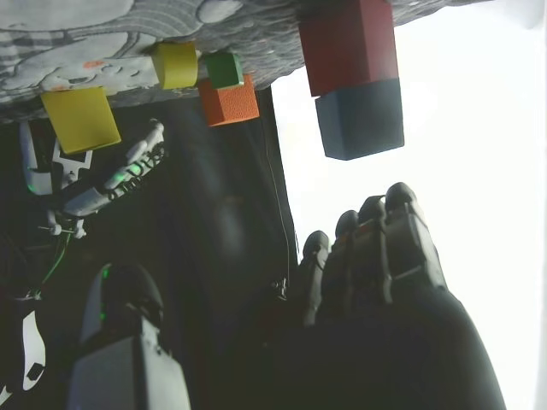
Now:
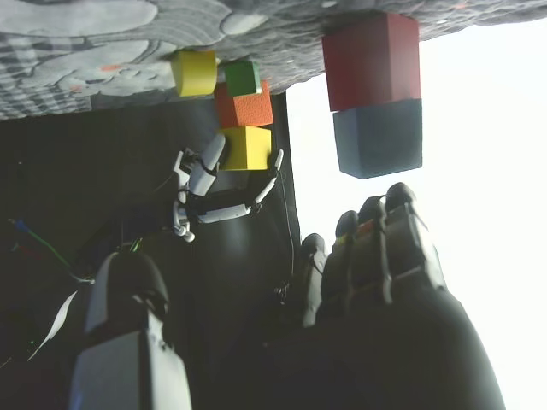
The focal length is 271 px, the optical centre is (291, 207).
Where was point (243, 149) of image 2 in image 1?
moved
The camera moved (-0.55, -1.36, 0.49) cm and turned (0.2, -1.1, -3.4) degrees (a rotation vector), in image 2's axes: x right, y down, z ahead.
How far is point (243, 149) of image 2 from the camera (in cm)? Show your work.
Same point in image 1: it moved, so can't triangulate
Depth ≈ 37.7 cm
